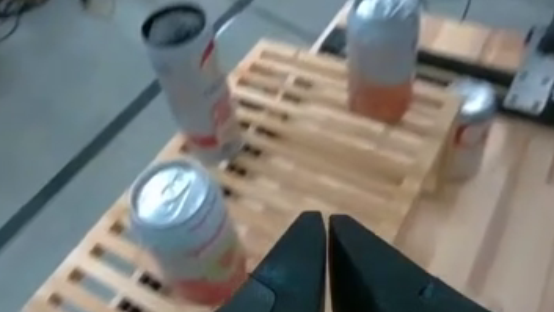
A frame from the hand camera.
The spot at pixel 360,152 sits 50 centimetres from the camera.
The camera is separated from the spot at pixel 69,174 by 190 centimetres.
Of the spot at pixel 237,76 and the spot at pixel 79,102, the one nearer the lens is the spot at pixel 237,76.
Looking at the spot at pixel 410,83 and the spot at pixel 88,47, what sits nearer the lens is the spot at pixel 410,83.
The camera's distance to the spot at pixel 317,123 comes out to 53 centimetres.
